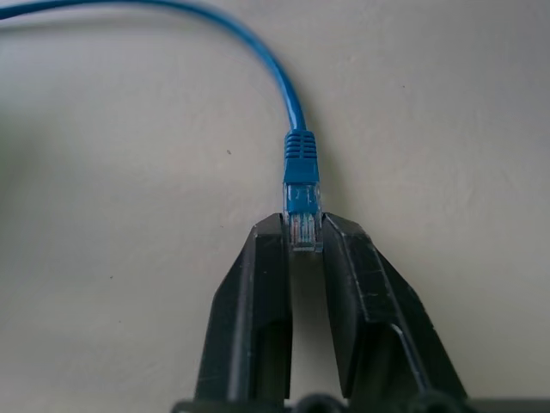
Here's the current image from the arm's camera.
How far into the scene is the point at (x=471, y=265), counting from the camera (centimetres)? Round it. about 10 centimetres
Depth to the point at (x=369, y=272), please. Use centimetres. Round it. about 7 centimetres
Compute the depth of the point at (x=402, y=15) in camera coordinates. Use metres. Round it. about 0.14 metres
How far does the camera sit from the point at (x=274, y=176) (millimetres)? about 109 millimetres
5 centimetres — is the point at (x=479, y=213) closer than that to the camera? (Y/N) N
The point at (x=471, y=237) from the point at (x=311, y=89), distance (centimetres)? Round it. about 7 centimetres
